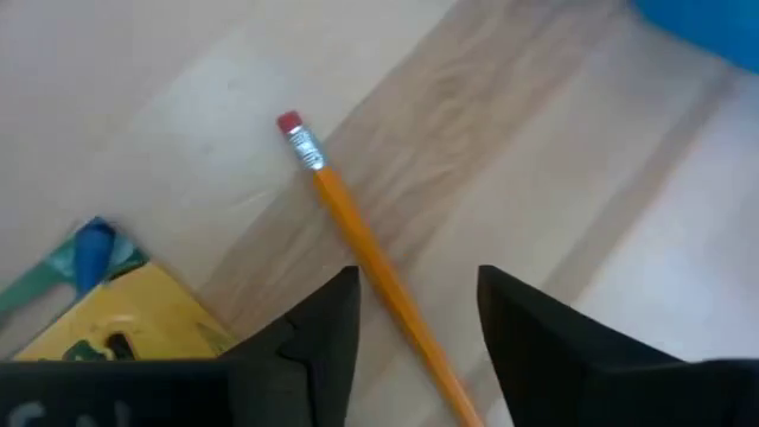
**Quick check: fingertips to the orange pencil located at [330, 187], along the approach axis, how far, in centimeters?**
I'd say 2.1 centimeters.

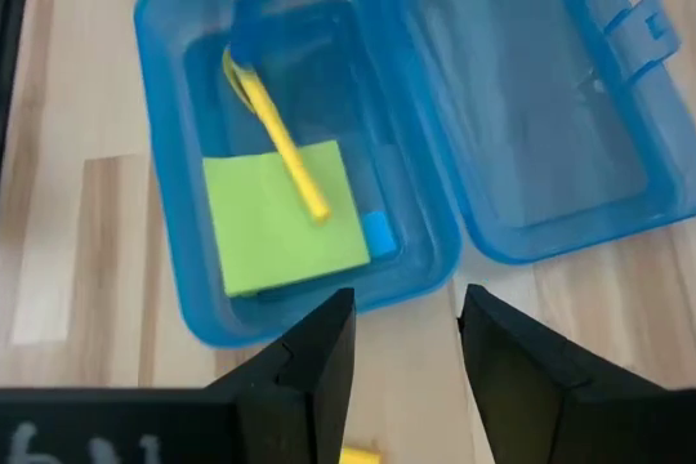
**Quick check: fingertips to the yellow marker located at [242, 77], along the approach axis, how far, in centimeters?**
I'd say 17.7 centimeters.

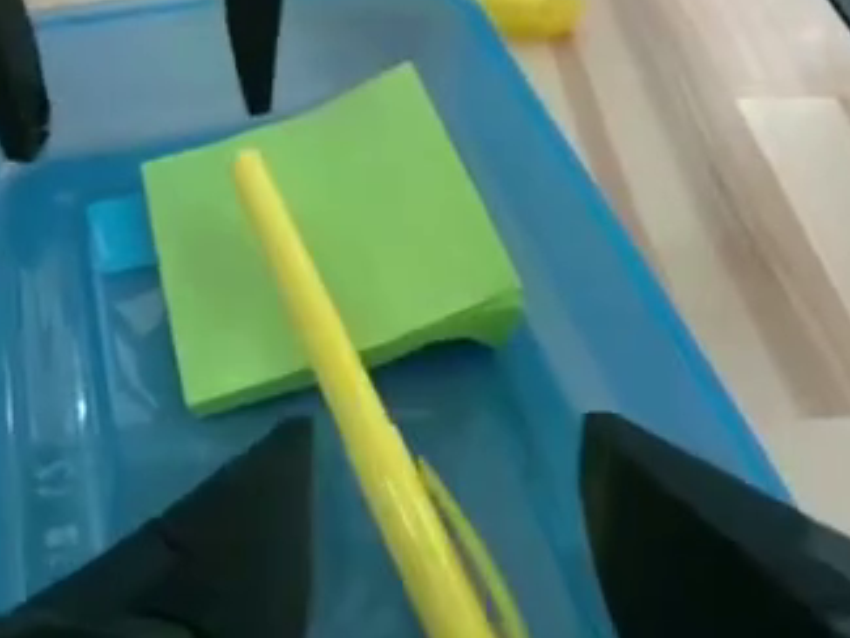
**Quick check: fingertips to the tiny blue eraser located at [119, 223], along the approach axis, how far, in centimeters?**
I'd say 11.7 centimeters.

